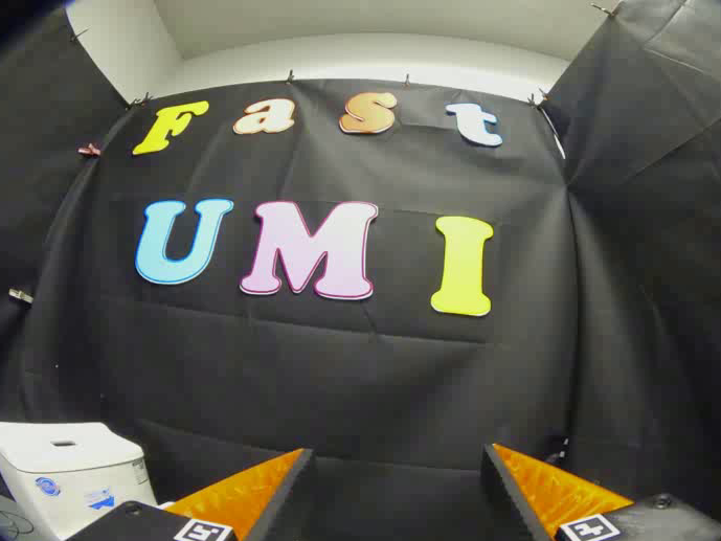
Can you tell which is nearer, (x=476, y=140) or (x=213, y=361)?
(x=213, y=361)

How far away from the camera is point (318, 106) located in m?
1.24

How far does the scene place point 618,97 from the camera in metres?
0.71

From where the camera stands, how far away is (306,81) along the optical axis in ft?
4.32

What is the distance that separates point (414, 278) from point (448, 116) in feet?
2.65

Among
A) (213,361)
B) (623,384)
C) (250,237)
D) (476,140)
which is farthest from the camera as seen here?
(476,140)

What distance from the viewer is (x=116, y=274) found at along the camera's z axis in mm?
987

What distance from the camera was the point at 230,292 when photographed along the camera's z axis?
0.92 meters

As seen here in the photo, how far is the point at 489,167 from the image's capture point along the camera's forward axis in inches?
42.22

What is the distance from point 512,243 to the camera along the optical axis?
923 millimetres

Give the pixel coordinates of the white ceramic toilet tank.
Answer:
(64,477)

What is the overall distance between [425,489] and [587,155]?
4.140 feet

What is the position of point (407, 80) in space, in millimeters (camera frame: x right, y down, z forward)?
(179, -1015, 1343)

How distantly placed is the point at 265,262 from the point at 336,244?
0.21m

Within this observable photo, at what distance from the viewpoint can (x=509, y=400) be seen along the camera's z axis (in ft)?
2.45

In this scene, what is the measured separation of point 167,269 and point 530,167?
4.195 feet

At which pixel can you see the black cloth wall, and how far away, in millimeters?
(395, 387), 785 millimeters

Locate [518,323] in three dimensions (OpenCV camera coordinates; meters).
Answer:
(0.414, 0.156, 0.824)

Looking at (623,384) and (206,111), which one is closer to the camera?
(623,384)
